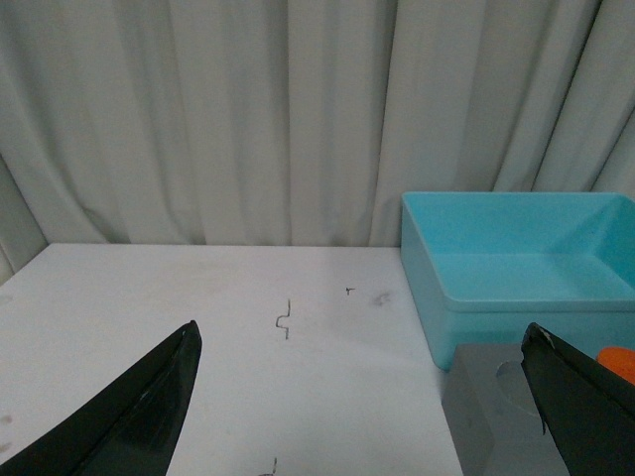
sideways and up-down end effector shift to the round-recess cube at pixel [491, 417]	Right 0.114 m / down 0.176 m
the round-recess cube at pixel [491, 417] depth	0.277 m
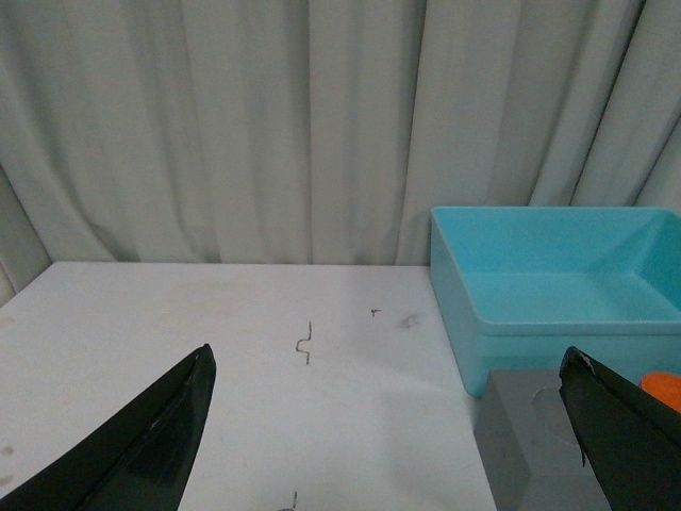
sideways and up-down end effector shift to the round-recess cube at pixel [527, 437]	Right 0.118 m / down 0.176 m
the round-recess cube at pixel [527, 437] depth	0.285 m
